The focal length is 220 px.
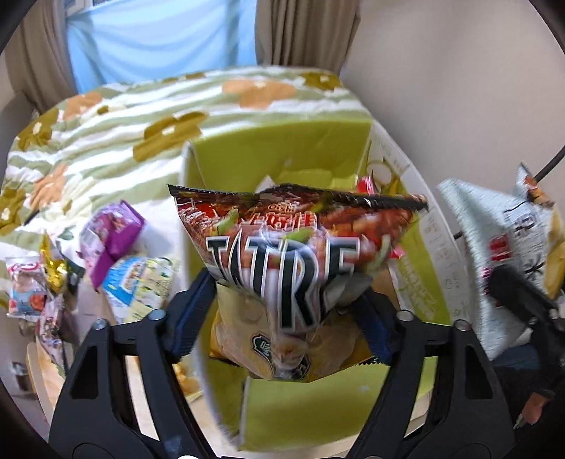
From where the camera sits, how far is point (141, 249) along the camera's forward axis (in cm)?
25.9

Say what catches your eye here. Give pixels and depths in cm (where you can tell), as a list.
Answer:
- red packet (363, 184)
- chip bag (494, 247)
- open green box (282, 141): 25.3 cm

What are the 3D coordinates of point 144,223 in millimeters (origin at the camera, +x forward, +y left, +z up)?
(229, 169, -8)

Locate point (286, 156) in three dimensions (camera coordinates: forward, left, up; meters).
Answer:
(0.270, -0.006, 0.077)

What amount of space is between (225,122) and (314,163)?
55.5cm

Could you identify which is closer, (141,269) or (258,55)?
(141,269)

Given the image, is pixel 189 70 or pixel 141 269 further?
pixel 189 70

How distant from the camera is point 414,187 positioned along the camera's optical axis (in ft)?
0.69

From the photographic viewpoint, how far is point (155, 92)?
0.78 m

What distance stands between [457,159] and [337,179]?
2.112 ft

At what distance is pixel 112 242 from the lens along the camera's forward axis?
0.21 metres

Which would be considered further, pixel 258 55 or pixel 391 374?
pixel 258 55

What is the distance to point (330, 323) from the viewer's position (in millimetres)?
87

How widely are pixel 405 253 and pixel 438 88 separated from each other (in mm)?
790

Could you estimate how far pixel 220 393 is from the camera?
130 mm

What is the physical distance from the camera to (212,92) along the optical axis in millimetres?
761

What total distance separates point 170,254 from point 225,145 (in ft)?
0.59

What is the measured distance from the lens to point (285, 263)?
7.0 cm
